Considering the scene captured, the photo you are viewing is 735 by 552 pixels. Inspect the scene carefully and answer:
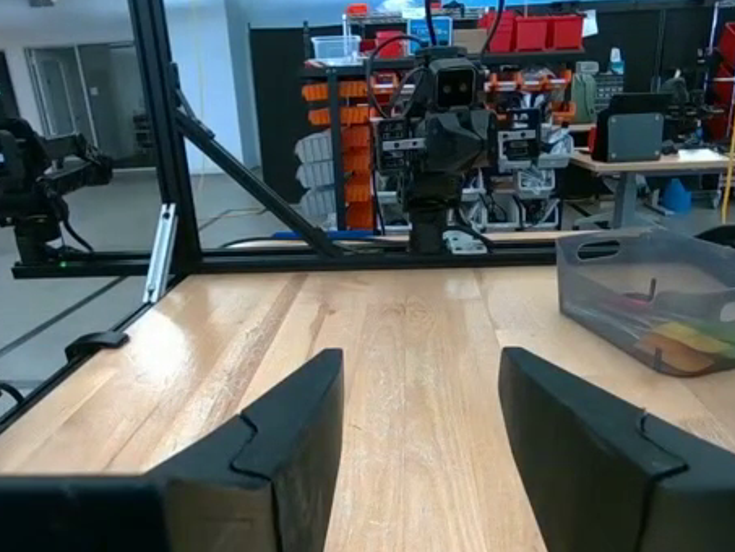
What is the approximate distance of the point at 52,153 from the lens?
795 millimetres

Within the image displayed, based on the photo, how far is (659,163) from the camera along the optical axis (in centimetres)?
214.8

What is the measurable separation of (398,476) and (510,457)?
0.080 meters

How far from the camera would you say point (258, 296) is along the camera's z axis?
27.07 inches

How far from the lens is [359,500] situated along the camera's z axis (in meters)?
0.333

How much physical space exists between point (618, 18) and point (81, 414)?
478.6cm

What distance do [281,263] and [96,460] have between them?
0.431 meters

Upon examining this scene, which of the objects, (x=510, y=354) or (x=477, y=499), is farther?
(x=477, y=499)

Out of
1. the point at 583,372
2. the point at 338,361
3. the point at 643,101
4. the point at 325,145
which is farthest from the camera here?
the point at 325,145

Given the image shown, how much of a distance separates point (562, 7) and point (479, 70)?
413.9cm

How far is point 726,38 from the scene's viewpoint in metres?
4.209

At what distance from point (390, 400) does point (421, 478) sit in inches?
3.86

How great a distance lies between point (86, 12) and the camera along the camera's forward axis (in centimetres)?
468.4

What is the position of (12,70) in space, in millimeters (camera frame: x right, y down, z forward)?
(-3187, -1836, 4704)

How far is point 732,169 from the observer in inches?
81.95

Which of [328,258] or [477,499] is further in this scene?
[328,258]

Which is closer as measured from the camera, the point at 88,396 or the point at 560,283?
the point at 88,396

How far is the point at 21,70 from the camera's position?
472.3 cm

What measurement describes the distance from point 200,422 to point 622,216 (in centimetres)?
257.8

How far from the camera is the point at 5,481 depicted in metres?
0.035

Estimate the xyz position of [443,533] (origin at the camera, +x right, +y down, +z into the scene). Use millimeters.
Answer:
(44, 150, 304)

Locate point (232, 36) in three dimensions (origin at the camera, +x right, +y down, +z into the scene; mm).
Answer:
(-1229, -2177, 4790)

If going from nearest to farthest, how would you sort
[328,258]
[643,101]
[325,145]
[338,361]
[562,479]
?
[562,479]
[338,361]
[328,258]
[643,101]
[325,145]
